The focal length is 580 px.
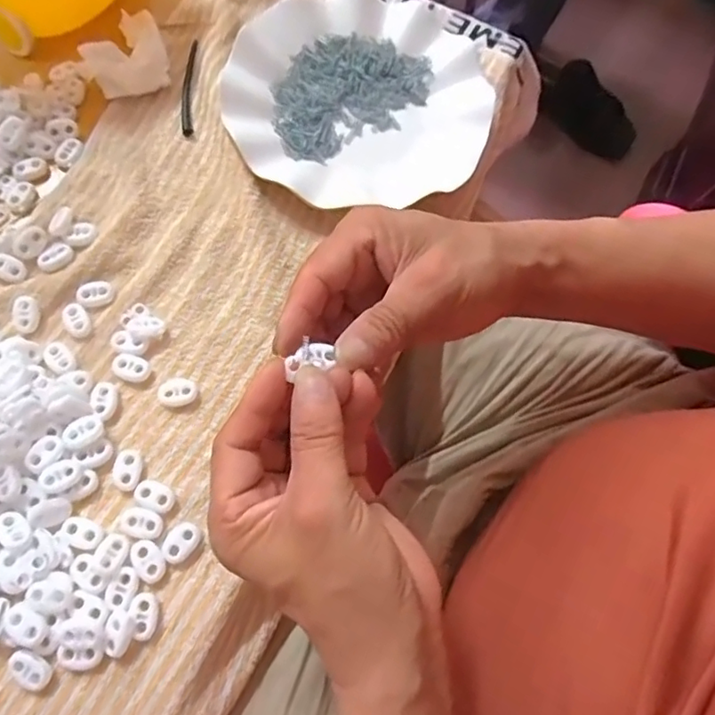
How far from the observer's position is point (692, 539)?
271mm

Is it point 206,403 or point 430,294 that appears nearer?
point 430,294

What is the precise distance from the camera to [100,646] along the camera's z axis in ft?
0.919

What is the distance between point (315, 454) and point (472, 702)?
0.165m

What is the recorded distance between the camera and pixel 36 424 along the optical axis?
304 millimetres

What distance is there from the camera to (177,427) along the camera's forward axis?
32.9cm

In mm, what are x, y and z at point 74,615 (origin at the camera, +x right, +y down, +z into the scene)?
(-144, 131, 282)

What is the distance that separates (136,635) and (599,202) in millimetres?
1098

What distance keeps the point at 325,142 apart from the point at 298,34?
0.301 feet

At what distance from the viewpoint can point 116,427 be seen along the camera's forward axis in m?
0.323

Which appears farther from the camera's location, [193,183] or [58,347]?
[193,183]

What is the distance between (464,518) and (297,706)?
14.6cm

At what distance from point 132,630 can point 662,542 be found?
0.258m

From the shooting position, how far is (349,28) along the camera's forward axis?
42.9 cm

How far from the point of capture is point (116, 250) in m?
0.355

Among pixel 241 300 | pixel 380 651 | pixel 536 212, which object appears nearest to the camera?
pixel 380 651

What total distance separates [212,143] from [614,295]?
275 millimetres

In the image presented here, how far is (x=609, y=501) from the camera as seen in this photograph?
0.309 m

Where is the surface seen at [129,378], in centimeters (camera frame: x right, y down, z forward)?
(-13.4, 1.2, 32.9)

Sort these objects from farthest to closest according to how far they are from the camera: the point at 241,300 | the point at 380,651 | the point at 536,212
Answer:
the point at 536,212
the point at 241,300
the point at 380,651

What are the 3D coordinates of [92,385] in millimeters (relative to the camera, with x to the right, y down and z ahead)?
(-157, 16, 329)

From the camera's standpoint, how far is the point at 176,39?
1.396 ft
